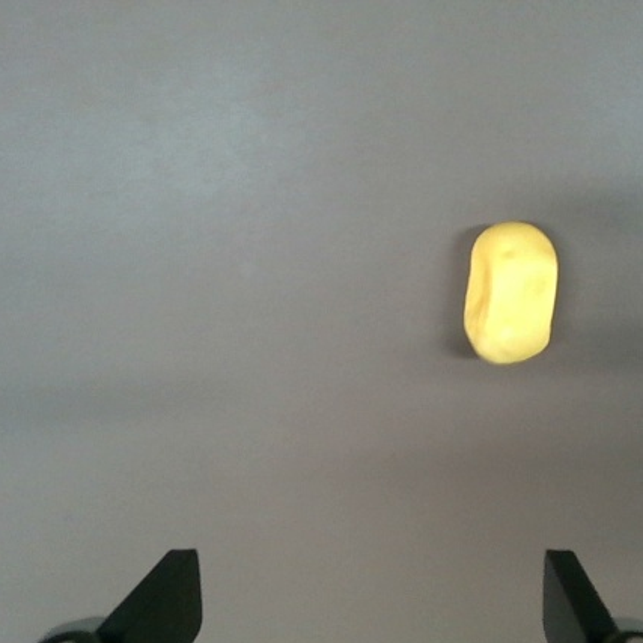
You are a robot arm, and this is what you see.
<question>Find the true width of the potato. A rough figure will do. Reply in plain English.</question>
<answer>Something like 6 centimeters.</answer>
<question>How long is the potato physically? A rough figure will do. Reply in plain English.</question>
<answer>Approximately 9 centimeters.</answer>
